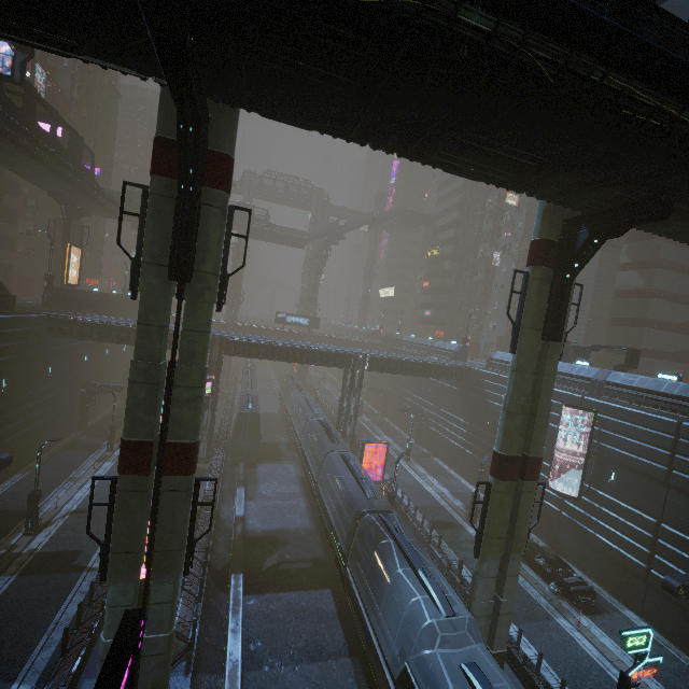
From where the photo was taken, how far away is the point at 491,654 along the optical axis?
15.3 m

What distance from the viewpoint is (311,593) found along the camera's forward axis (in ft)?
65.6

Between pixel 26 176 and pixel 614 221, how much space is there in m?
42.0

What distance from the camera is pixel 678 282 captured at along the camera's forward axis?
3516 centimetres

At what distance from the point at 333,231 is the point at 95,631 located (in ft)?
221

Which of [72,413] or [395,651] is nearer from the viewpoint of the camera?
[395,651]

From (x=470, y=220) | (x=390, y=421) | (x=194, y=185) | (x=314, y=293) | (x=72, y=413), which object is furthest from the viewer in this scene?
(x=314, y=293)

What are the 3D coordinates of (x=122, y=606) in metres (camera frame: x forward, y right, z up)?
(10.97, -7.08, -8.35)

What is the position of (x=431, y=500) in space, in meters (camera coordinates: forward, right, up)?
(31.23, 7.86, -14.10)

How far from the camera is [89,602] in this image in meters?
15.9

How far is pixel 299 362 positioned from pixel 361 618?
20.9 metres

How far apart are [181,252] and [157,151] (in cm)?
304

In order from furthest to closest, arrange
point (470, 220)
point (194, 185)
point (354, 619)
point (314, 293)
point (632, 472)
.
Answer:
point (314, 293) > point (470, 220) > point (632, 472) > point (354, 619) > point (194, 185)

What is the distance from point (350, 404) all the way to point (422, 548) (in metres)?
14.5

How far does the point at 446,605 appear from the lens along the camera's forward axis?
41.0 ft

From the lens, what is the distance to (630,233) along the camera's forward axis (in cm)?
3775

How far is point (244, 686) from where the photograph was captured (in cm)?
1458

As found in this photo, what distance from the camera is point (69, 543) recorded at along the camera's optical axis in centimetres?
1967

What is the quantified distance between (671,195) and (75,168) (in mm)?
38745

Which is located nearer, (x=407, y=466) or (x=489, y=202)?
(x=407, y=466)

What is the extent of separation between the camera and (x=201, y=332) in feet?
35.4

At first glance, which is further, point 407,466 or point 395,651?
point 407,466

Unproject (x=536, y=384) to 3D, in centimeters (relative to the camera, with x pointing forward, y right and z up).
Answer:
(1484, 828, -174)
